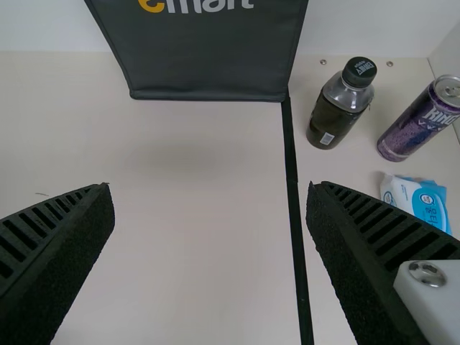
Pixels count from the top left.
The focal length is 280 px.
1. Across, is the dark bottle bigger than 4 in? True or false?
false
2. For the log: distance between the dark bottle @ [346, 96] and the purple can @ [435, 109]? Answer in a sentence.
I get 4.6 in.
